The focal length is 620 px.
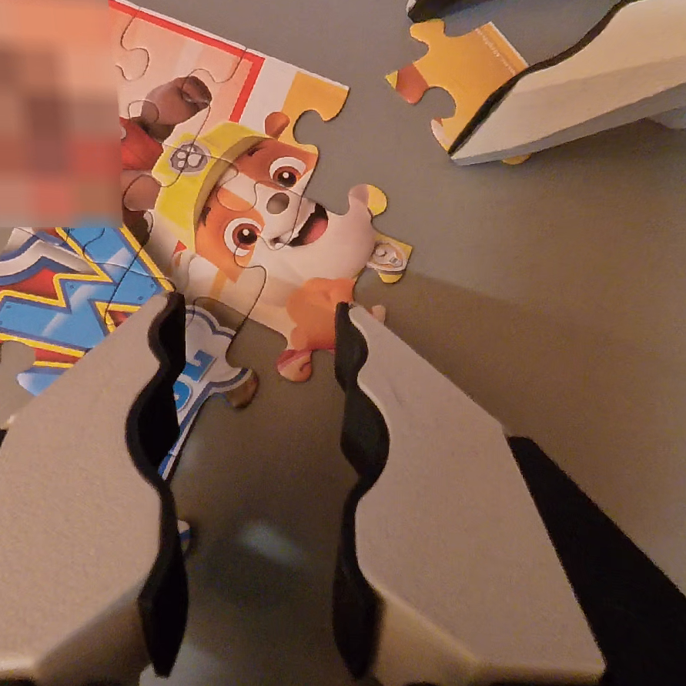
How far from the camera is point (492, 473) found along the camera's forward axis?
0.296 ft

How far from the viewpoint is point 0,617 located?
0.06 metres

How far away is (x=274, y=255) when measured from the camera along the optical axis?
0.17 m

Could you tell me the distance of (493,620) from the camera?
6.9 cm

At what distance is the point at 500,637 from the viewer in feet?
0.22

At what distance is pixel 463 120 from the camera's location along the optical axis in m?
0.19

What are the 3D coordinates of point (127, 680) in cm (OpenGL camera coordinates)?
(-2.5, -3.9, -6.8)

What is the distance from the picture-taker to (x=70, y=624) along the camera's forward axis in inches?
2.46

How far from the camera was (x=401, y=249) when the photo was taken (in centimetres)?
17.3

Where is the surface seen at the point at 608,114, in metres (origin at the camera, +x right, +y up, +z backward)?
(0.061, 0.054, -0.159)

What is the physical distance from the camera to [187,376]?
0.15 metres

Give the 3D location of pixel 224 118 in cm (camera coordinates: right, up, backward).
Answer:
(-3.5, 6.4, -17.7)
